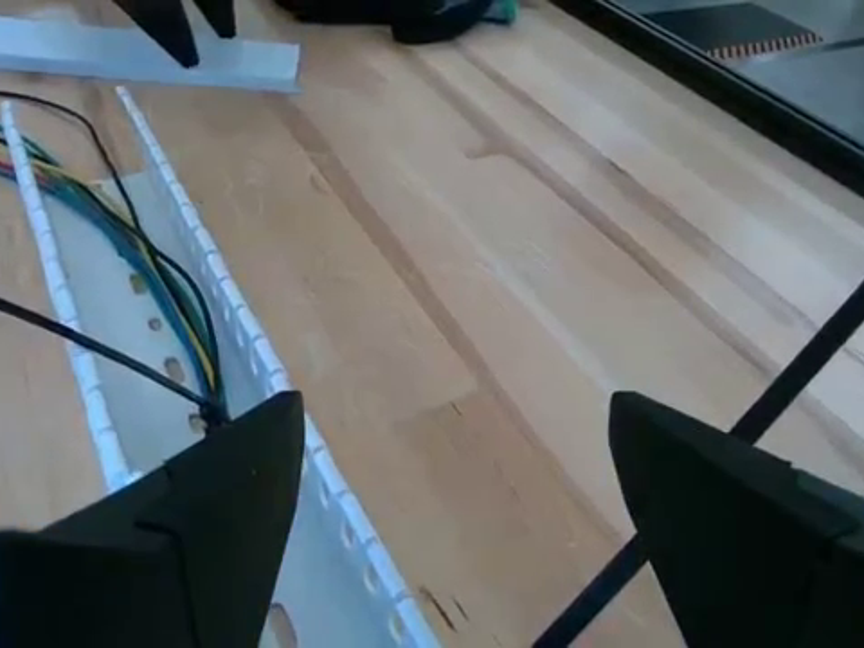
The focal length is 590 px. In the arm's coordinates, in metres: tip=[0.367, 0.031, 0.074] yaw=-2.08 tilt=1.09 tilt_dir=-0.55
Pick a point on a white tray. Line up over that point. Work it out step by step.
White tray: at (344, 600)
Going straight down, the gripper lands at: (428, 586)
Offset right in the image ≈ -0.024 m
Offset up in the image ≈ -0.006 m
Image right, in the arm's axes = (cos(yaw), sin(yaw)) = (cos(-2.08), sin(-2.08)) = (-0.487, -0.873)
Image up, in the arm's axes = (-sin(yaw), cos(yaw)) = (0.873, -0.487)
Move = offset right * image right + offset up * image up = -0.024 * (-0.487, -0.873) + (-0.006) * (0.873, -0.487) = (0.006, 0.024) m
Target = tip + move = (0.367, 0.031) + (0.006, 0.024) = (0.373, 0.055) m
Length of the move = sqrt(0.006^2 + 0.024^2) = 0.025 m
Lined up before moving (within 0.02 m)? 0.025 >= 0.02, so no
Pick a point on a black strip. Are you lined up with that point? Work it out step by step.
Black strip: at (782, 123)
Going straight down, the gripper lands at: (428, 586)
Offset right in the image ≈ 0.251 m
Offset up in the image ≈ 0.318 m
Image right, in the arm's axes = (cos(yaw), sin(yaw)) = (cos(-2.08), sin(-2.08)) = (-0.487, -0.873)
Image up, in the arm's axes = (-sin(yaw), cos(yaw)) = (0.873, -0.487)
Move = offset right * image right + offset up * image up = 0.251 * (-0.487, -0.873) + 0.318 * (0.873, -0.487) = (0.155, -0.374) m
Target = tip + move = (0.367, 0.031) + (0.155, -0.374) = (0.522, -0.343) m
Length of the move = sqrt(0.155^2 + (-0.374)^2) = 0.405 m
Lined up (within 0.02 m)? 0.405 >= 0.02, so no
